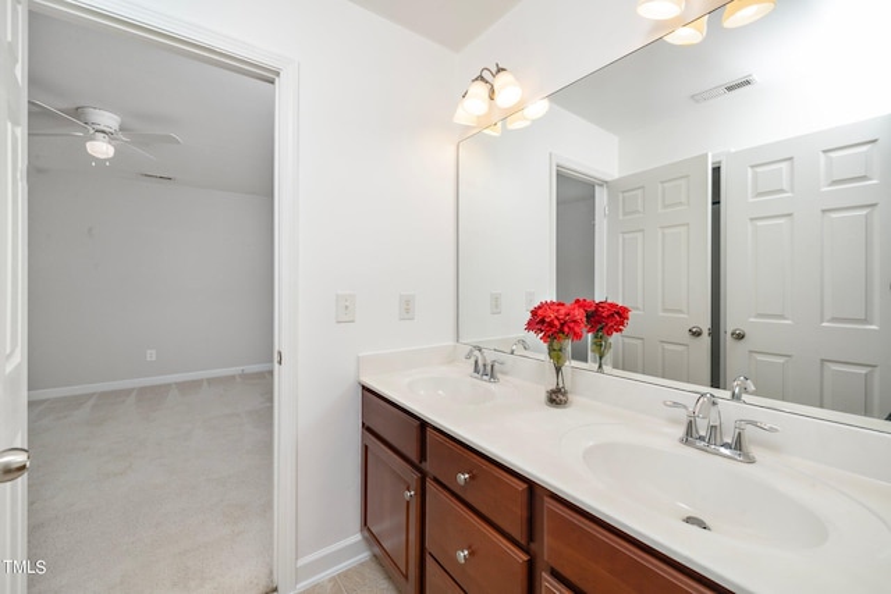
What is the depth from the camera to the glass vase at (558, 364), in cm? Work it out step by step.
Edges: (557, 339), (557, 407)
Real size across the view ≈ 23.5 cm
Apparent size = 407 − 339 = 68 px
Focal length ≈ 350 px
Distance from the camera = focal length × real size ÷ apparent size = 350 × 23.5 ÷ 68 = 121.0 cm
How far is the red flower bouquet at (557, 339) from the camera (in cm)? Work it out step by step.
Edges: (573, 302), (548, 404)
Real size across the view ≈ 35.7 cm
Apparent size = √((573 − 548)² + (404 − 302)²) = 105 px
Distance from the camera = focal length × real size ÷ apparent size = 350 × 35.7 ÷ 105 = 119.0 cm
